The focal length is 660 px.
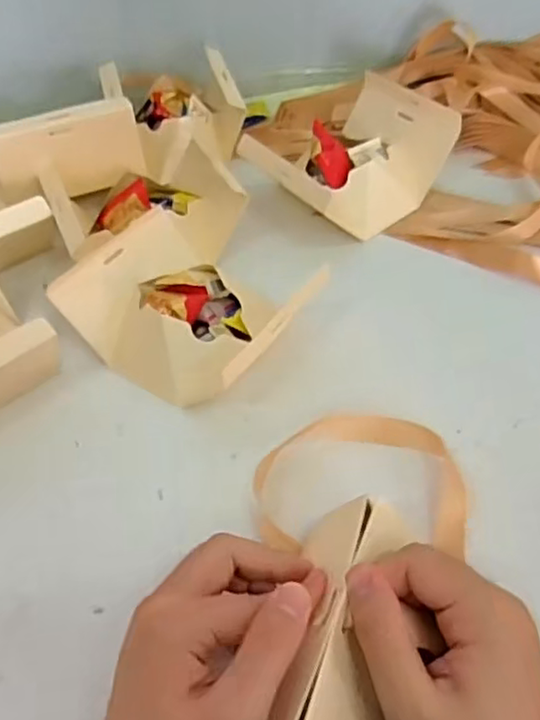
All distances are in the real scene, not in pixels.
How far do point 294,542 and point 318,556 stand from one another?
0.117 feet

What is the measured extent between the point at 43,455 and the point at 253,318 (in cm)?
18.0

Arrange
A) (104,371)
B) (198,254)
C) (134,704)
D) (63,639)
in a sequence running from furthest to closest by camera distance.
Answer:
(198,254) > (104,371) > (63,639) > (134,704)

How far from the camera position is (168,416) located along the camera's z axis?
481mm

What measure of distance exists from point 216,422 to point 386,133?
35.2 centimetres

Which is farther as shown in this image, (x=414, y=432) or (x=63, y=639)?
(x=414, y=432)

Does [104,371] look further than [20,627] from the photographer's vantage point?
Yes

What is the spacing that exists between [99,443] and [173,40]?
478 mm

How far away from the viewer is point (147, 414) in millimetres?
484

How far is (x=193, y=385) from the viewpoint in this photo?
483mm

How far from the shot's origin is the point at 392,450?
438mm

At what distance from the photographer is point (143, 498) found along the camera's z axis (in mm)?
441

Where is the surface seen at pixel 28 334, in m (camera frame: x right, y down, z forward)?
(-0.163, -0.017, 0.449)

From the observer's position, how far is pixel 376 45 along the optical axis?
2.504 feet

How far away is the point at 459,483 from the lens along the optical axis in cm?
42.4

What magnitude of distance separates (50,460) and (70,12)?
20.10 inches

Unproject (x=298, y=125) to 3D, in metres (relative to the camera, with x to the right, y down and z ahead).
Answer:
(0.031, -0.253, 0.710)

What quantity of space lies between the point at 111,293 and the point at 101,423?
0.110m

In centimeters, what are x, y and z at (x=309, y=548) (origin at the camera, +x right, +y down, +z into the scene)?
(2.4, 11.4, 39.9)

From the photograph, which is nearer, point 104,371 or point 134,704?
point 134,704

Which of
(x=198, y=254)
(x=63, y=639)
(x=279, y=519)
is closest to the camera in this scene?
(x=63, y=639)

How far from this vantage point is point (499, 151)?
2.179ft

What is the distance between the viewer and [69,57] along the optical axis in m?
0.737
